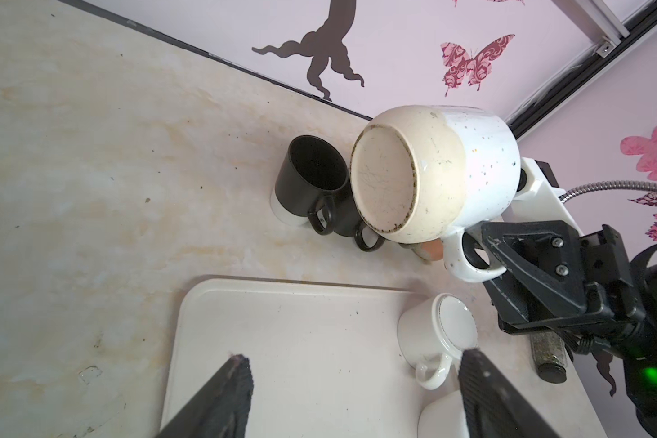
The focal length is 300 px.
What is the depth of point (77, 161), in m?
0.34
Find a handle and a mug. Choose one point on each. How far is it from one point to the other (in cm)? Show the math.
Handle: at (431, 383), depth: about 37.5 cm
Mug: at (437, 332), depth: about 38.4 cm
Difference in the image plane: about 5.7 cm
Depth difference = 38.4 - 37.5 = 0.9 cm
Distance = sqrt(difference in the image plane^2 + depth difference^2) = sqrt(5.7^2 + 0.9^2) = 5.8 cm
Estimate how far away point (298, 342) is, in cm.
36.4
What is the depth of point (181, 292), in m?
0.33
